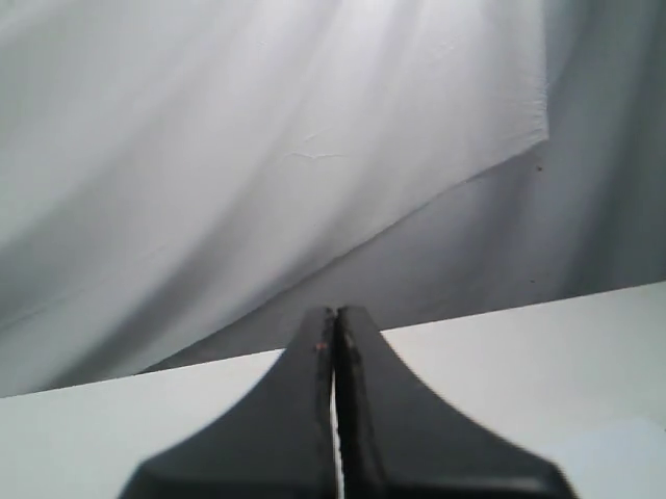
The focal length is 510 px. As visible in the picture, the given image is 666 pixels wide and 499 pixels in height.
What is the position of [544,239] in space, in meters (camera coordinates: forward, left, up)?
(1.268, -0.525, -0.032)

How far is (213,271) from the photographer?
3.338ft

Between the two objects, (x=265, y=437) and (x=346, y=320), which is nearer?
(x=265, y=437)

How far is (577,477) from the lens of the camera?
488 mm

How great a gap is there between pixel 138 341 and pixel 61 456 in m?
0.451

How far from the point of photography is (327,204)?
1056 millimetres

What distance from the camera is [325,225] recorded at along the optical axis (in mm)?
1066

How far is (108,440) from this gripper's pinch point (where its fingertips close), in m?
0.575

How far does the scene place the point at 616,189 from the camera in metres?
1.245

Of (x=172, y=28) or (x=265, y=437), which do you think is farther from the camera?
(x=172, y=28)

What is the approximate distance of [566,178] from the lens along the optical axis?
122.7 cm

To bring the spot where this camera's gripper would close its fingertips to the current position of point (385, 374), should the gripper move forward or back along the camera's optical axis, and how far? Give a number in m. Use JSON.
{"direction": "back", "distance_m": 0.035}

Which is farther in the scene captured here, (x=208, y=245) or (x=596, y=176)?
(x=596, y=176)

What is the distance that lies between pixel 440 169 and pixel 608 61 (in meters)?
0.438

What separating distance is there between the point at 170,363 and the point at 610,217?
3.535ft

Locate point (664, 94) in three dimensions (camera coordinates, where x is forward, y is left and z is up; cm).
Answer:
(117.3, -75.5, 30.1)

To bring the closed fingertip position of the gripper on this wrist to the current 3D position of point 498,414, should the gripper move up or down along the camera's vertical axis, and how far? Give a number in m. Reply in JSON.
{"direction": "down", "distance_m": 0.183}

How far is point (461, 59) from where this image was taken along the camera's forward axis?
1.036 metres

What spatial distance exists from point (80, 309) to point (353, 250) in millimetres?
541

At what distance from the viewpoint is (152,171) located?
927 mm

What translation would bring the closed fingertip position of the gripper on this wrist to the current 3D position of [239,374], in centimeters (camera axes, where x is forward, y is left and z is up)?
(59.0, 12.8, -17.3)

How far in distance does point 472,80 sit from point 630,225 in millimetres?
574

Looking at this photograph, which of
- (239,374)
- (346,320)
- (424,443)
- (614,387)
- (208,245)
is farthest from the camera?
(208,245)

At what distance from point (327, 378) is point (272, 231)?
3.124 feet

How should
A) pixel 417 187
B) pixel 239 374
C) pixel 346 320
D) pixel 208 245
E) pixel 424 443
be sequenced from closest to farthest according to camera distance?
pixel 424 443
pixel 346 320
pixel 239 374
pixel 208 245
pixel 417 187

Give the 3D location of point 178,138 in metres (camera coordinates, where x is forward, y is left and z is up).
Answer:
(0.931, 0.277, 0.159)

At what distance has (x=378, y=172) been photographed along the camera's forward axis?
3.526ft
